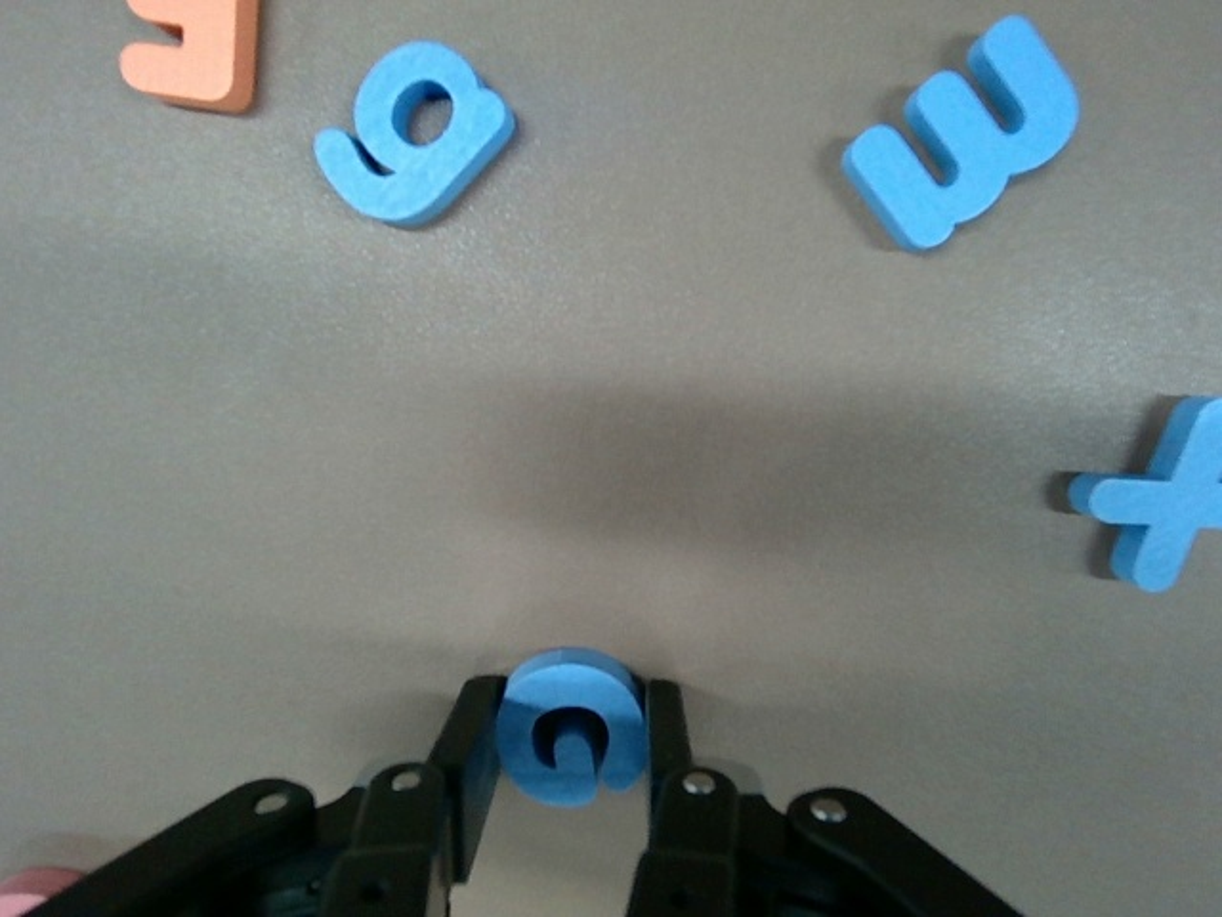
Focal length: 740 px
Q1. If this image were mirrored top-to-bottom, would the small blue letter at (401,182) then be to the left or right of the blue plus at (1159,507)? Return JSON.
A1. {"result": "left"}

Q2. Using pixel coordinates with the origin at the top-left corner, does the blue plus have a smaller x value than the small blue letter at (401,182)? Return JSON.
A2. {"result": "no"}

